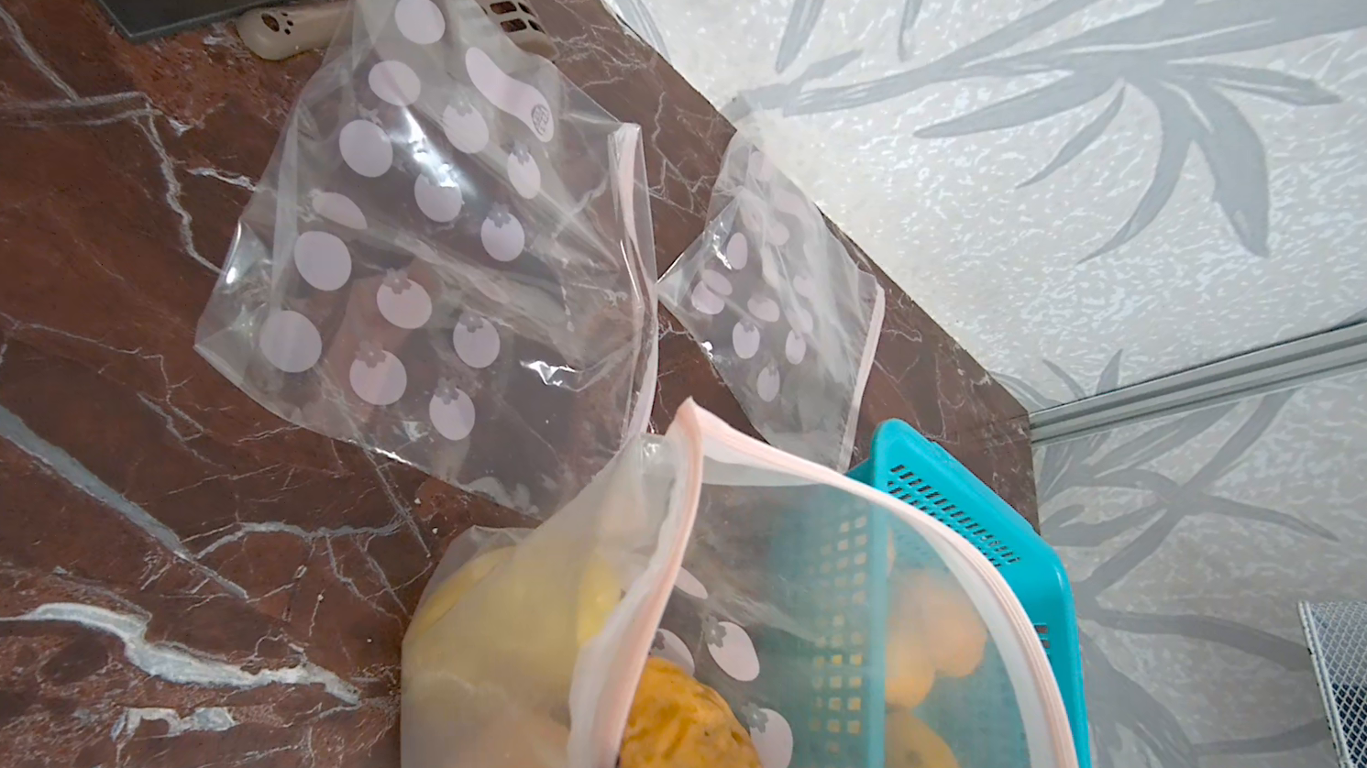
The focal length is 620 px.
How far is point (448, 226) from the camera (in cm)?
32.7
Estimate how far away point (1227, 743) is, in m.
0.601
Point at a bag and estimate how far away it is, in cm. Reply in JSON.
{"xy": [432, 310], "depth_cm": 30.7}
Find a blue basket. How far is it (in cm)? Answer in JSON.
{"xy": [909, 466], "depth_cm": 39.2}
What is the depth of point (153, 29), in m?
0.264
